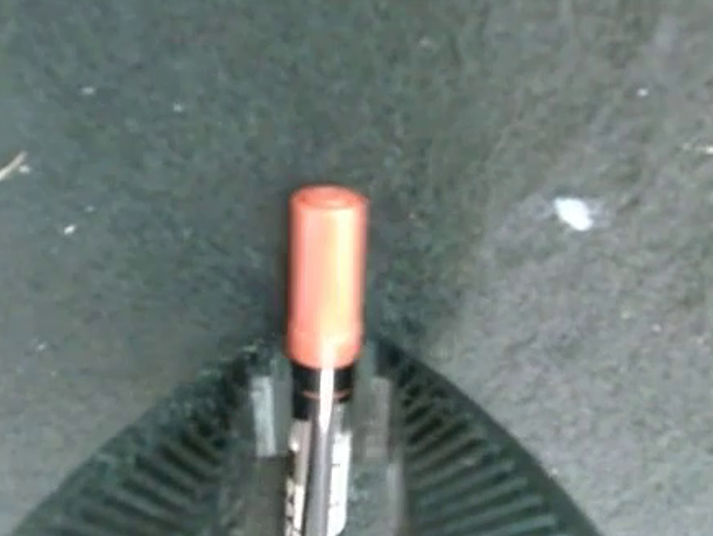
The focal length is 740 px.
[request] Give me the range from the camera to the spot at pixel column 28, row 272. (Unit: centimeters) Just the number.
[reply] 11.8
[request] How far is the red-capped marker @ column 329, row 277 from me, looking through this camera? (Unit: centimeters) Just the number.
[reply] 11.5
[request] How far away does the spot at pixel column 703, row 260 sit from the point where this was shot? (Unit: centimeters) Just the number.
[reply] 11.9
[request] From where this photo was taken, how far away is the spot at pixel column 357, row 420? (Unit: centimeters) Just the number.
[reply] 12.5
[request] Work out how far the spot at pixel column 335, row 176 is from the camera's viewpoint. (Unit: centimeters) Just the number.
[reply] 11.2
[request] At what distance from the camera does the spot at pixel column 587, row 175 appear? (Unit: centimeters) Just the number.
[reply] 11.3
